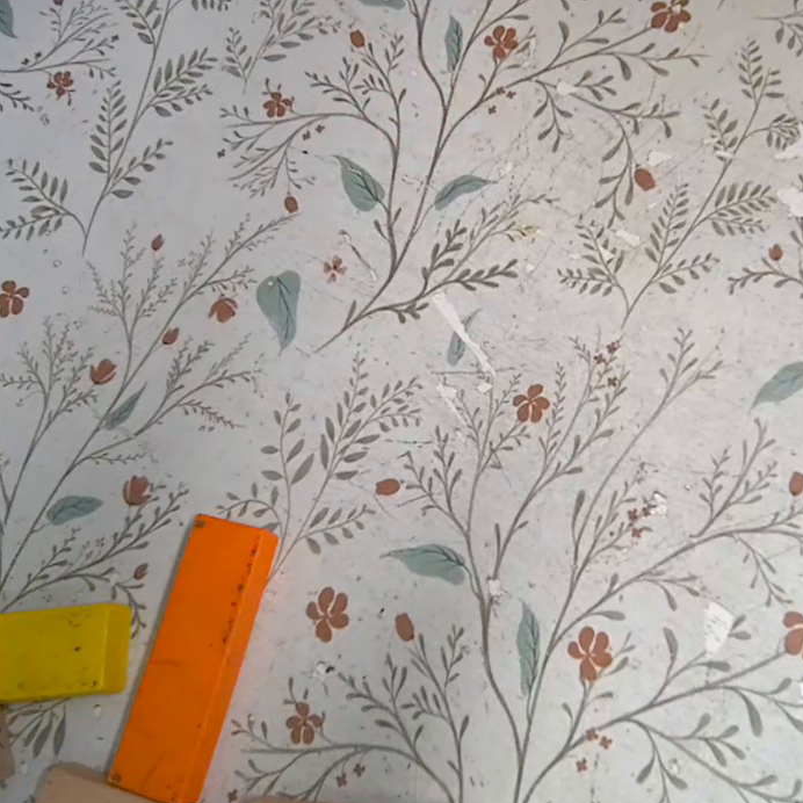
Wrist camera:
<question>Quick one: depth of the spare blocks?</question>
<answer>About 27.2 cm</answer>
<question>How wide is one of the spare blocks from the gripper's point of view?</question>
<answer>About 3.2 cm</answer>
